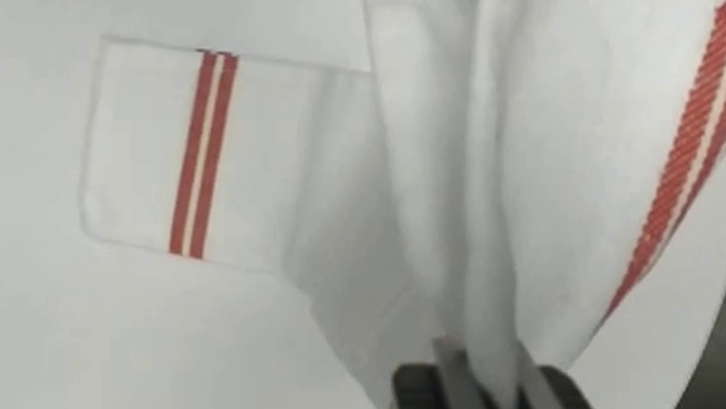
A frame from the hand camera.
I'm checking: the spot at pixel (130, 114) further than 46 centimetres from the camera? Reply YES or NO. YES.
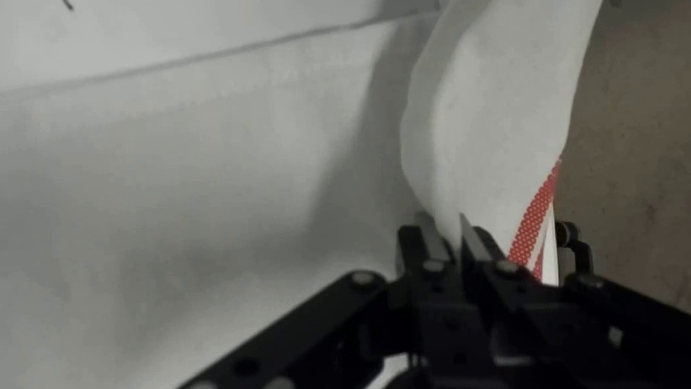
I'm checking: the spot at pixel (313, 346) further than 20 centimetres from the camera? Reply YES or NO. NO.
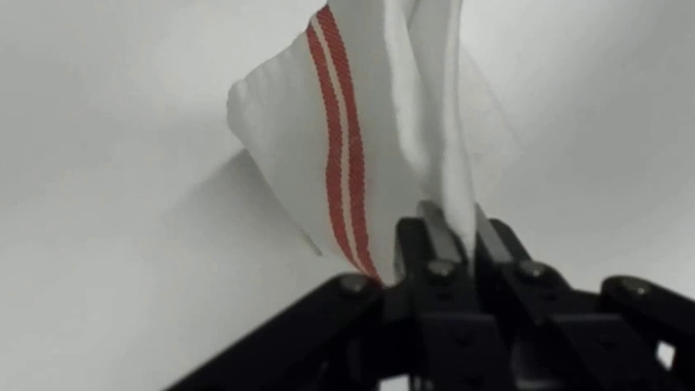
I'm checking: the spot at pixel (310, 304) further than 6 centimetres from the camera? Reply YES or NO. YES.
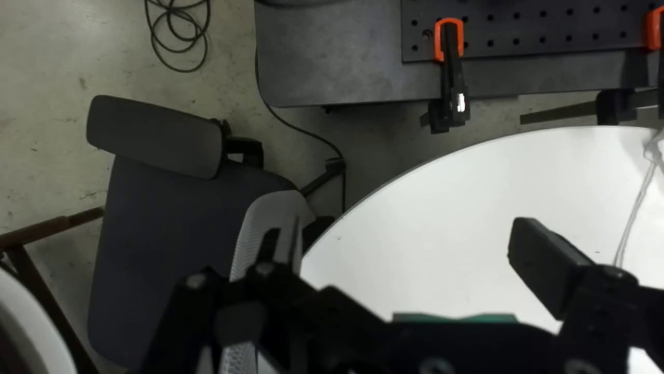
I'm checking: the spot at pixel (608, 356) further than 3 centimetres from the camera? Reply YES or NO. YES.
